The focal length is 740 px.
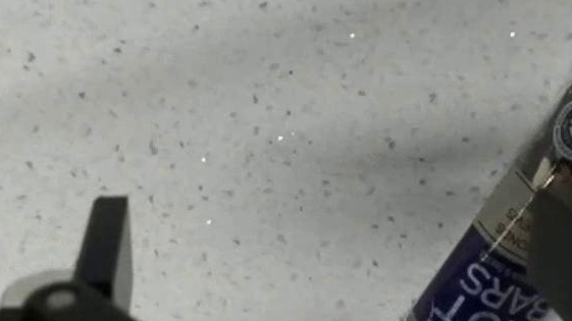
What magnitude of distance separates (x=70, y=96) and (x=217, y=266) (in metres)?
0.083

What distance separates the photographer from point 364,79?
243mm

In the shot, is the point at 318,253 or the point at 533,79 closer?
the point at 533,79

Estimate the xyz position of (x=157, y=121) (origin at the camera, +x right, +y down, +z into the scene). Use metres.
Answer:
(-0.045, -0.013, 0.253)

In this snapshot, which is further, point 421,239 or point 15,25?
point 421,239

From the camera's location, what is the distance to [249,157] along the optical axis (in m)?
0.257

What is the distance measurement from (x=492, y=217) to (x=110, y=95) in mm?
132

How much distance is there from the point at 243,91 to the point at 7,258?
0.118m

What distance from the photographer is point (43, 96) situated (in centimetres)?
25.2

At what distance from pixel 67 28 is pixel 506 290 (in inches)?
6.52

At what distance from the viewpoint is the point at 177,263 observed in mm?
278

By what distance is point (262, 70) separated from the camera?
24.4 centimetres

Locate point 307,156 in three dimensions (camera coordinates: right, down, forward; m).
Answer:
(0.007, -0.001, 0.256)

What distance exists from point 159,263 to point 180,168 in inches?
1.63

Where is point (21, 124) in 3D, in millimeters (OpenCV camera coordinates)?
(-95, -13, 257)

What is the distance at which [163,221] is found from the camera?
270 mm

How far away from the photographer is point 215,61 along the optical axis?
0.798 ft

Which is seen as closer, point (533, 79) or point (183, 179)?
point (533, 79)

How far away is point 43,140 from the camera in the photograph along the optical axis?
0.259 meters

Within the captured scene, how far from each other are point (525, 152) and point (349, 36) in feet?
0.221

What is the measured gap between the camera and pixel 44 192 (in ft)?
0.880
